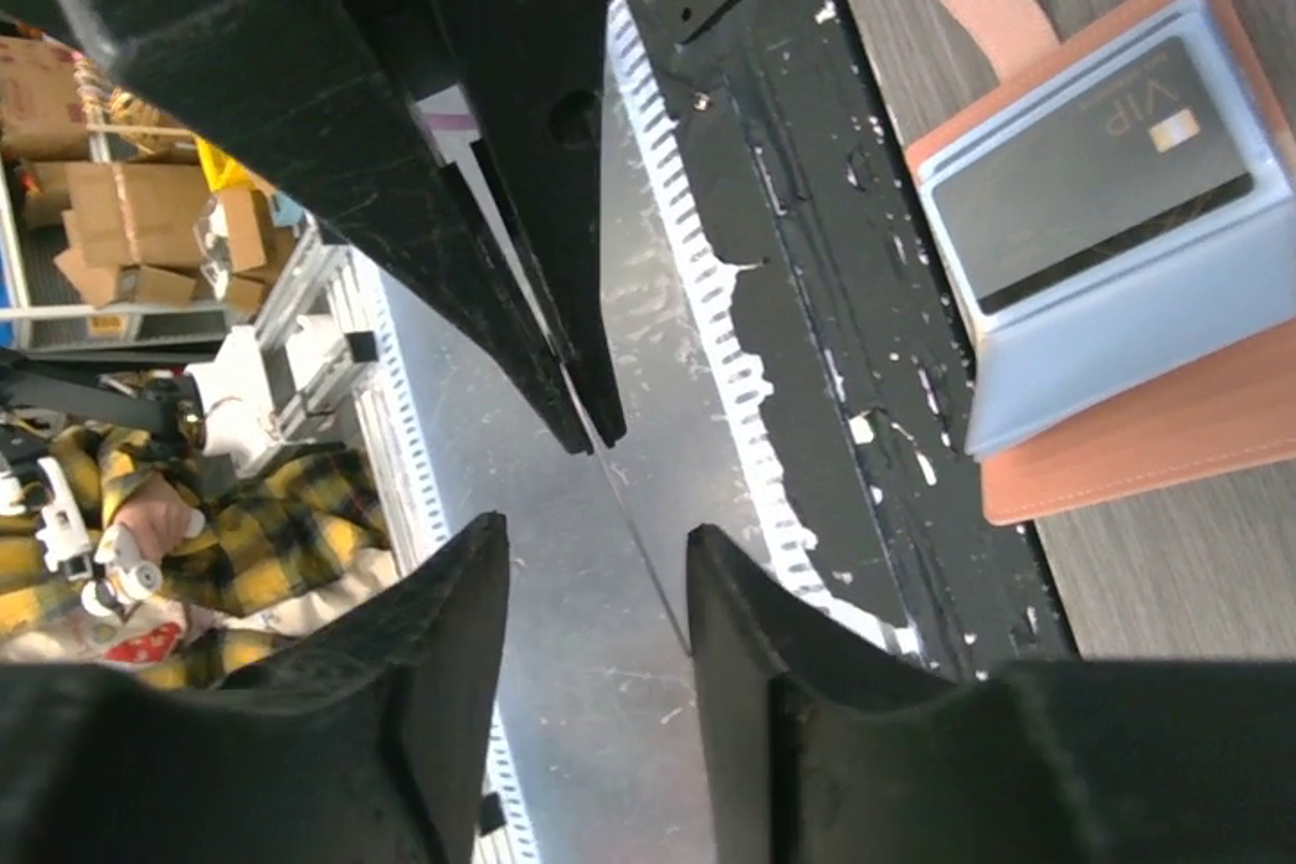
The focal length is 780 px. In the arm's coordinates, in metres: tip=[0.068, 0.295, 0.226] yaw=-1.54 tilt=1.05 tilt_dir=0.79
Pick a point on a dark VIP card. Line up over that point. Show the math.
Dark VIP card: at (1125, 162)
Going straight down, the gripper lands at: (984, 426)
Gap right in the image ≈ 0.020 m
Gap up in the image ≈ 0.083 m
Image right, in the arm's axes = (cos(yaw), sin(yaw)) = (cos(-1.54), sin(-1.54)) = (0.031, -1.000)
Image up, in the arm's axes = (-sin(yaw), cos(yaw)) = (1.000, 0.031)
Move = gap right × image right + gap up × image up = 0.020 × (0.031, -1.000) + 0.083 × (1.000, 0.031) = (0.084, -0.017) m
New position = tip + move = (0.068, 0.295) + (0.084, -0.017) = (0.152, 0.278) m
Distance to move = √(0.084² + (-0.017)²) = 0.086 m
Lined up before moving (within 0.02 m)? 0.086 ≥ 0.02, so no
